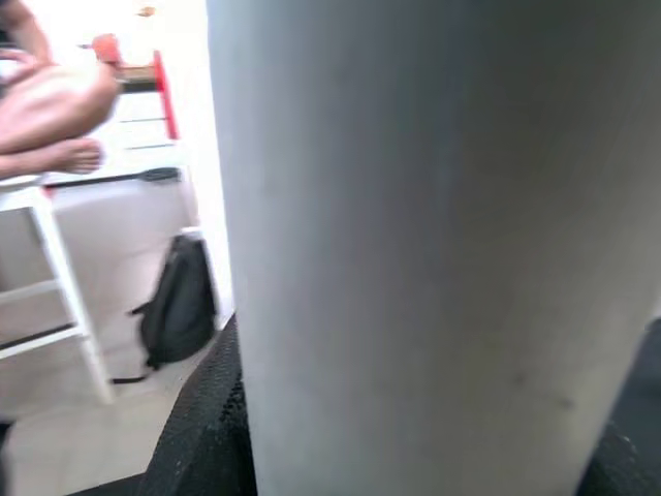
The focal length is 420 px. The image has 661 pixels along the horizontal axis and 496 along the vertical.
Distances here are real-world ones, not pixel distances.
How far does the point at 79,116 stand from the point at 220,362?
985mm

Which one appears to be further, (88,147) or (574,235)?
(88,147)

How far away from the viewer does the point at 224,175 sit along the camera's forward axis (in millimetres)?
57

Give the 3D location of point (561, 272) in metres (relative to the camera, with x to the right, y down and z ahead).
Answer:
(0.027, 0.003, 0.049)

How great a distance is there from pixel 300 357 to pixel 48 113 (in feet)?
3.304

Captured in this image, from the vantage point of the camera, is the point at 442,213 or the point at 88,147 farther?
the point at 88,147

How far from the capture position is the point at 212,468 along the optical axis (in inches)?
2.34

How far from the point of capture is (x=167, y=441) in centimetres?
6.2

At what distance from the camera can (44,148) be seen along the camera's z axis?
853 mm

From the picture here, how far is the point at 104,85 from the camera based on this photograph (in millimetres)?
893

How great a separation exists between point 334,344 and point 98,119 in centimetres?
101.9

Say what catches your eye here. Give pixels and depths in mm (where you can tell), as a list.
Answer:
- white stool (64, 271): 950 mm
- dark bag (175, 305)

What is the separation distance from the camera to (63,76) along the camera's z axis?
0.866 metres

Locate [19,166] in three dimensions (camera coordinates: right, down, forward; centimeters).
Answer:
(-60.3, -14.9, 81.9)

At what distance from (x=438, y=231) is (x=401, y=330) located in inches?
0.54

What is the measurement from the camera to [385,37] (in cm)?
4.3

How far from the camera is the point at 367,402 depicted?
58mm
